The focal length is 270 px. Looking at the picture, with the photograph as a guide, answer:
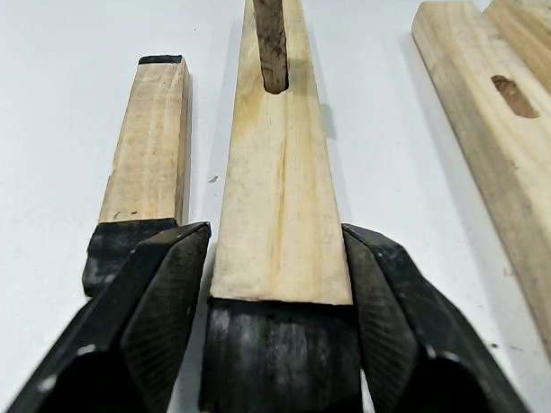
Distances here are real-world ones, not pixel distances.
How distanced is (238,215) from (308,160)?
34mm

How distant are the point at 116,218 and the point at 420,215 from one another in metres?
0.121

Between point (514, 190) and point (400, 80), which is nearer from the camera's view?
point (514, 190)

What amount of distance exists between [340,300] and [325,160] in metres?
0.051

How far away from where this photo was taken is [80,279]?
0.103 meters

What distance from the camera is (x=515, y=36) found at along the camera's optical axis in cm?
16.8

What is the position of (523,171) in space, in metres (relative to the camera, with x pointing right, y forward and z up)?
(0.089, 0.097, 0.013)

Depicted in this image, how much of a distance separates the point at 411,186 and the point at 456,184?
0.021 meters

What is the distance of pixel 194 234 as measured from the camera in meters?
0.086

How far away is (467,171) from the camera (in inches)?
5.09

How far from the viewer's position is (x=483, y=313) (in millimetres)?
93

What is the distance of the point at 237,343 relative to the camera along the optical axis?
0.235ft

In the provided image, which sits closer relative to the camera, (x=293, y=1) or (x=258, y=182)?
(x=258, y=182)

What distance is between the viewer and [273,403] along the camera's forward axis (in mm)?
64

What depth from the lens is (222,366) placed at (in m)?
0.069

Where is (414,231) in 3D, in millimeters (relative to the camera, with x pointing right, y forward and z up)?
(57, 111, -10)

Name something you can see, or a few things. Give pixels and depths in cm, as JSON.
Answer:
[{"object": "crossbar", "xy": [271, 33], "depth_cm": 10.4}, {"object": "wooden slotted leg", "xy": [279, 194], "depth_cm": 9.5}]

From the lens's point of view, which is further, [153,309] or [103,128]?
[103,128]
